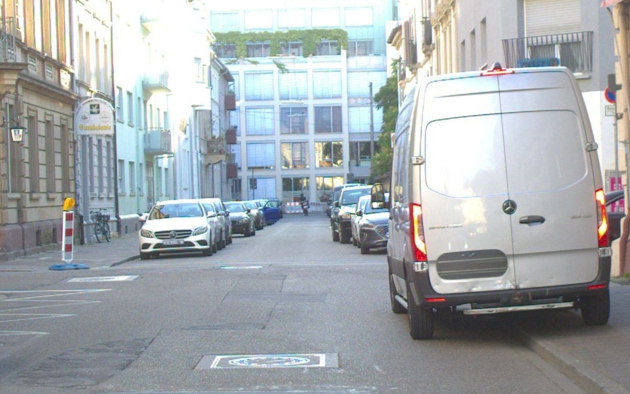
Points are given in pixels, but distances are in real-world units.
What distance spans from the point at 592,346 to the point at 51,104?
3252cm

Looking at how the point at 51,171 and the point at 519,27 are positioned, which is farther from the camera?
the point at 51,171

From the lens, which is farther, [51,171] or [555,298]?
[51,171]

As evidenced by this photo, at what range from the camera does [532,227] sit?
55.5ft

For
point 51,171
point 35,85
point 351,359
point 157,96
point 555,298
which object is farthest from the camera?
point 157,96

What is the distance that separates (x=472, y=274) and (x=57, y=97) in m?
31.9

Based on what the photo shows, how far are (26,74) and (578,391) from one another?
28.2 metres

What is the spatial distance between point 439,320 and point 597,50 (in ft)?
73.6

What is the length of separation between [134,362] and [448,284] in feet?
10.5

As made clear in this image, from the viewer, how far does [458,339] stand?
1779 cm

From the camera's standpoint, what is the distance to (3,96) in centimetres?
4033

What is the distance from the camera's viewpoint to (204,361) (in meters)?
15.8

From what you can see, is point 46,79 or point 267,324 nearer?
point 267,324

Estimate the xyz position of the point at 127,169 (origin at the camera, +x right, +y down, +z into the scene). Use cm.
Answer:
(-679, -101, 6366)

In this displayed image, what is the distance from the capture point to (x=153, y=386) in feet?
44.8

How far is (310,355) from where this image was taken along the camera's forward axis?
16151mm

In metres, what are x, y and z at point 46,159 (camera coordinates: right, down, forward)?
(-6.97, -0.97, 45.63)

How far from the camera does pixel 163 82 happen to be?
75.5m

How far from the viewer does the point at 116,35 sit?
61447 mm

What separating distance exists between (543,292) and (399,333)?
2.15 meters

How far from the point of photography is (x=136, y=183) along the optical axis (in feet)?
222

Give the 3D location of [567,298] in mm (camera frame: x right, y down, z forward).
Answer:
(2439, 977, 16942)

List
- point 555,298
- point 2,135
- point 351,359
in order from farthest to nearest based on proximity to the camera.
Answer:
point 2,135, point 555,298, point 351,359
